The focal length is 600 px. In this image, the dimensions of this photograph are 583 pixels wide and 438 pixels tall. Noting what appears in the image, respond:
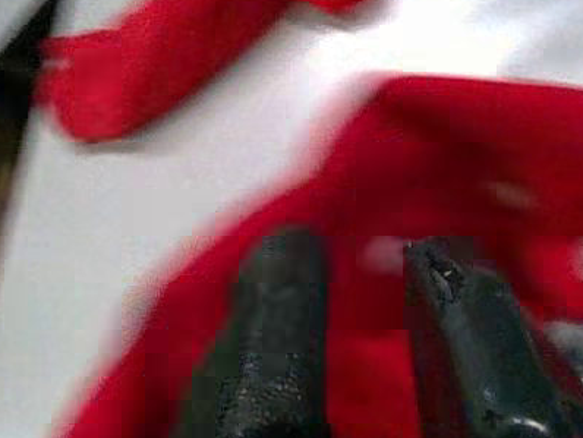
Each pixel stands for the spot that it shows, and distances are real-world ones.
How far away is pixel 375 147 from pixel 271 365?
84 millimetres

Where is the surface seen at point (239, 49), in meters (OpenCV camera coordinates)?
(-0.038, -0.122, 0.427)

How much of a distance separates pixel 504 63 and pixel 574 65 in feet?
0.111

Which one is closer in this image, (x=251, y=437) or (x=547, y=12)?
(x=251, y=437)

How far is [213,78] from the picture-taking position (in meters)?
0.451

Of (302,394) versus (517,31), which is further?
(517,31)

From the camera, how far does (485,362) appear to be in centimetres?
6.3

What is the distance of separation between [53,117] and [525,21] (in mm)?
467

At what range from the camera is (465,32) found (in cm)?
29.2

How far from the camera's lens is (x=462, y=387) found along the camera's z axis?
62mm

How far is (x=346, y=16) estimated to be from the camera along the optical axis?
0.365 meters

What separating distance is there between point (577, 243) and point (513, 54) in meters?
0.157

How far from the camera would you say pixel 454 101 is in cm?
12.7

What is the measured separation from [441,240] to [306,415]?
0.129 ft

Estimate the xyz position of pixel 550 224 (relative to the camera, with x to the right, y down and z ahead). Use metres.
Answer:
(0.061, 0.001, 0.139)

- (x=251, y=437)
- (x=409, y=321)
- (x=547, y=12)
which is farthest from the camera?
(x=547, y=12)

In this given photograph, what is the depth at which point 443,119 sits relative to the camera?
13.0 centimetres

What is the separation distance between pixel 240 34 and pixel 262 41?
0.054 feet

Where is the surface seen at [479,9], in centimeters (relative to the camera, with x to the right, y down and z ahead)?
(9.4, -10.5, 29.1)

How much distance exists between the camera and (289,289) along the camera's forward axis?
0.073 meters

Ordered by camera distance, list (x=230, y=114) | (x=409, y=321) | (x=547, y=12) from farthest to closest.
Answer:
1. (x=230, y=114)
2. (x=547, y=12)
3. (x=409, y=321)

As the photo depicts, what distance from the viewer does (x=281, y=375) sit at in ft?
0.202
